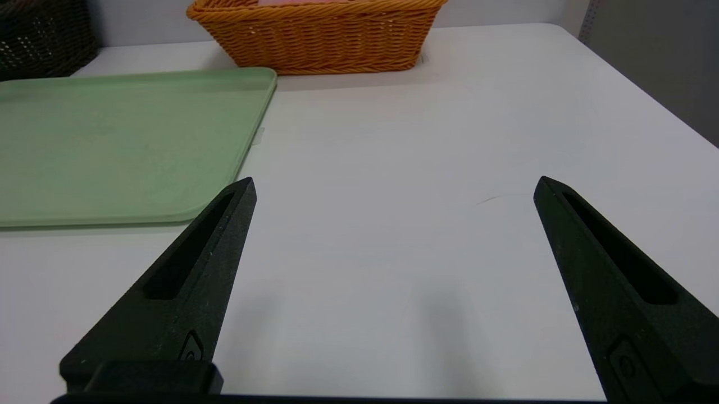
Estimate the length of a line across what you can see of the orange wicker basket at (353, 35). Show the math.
Real span ≈ 24.4 cm
Edge pixels: (213, 37), (424, 37)
Span in pixels = 424 − 213 = 211 px
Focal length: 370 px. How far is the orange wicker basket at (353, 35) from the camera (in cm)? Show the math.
Depth = focal length × real span / span in pixels = 370 × 24.4 / 211 = 42.8 cm
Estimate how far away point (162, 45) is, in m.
0.593
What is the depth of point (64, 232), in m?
0.268
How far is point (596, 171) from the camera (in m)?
0.287
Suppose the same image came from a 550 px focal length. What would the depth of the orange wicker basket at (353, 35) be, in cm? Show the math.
Depth = focal length × real span / span in pixels = 550 × 24.4 / 211 = 63.6 cm
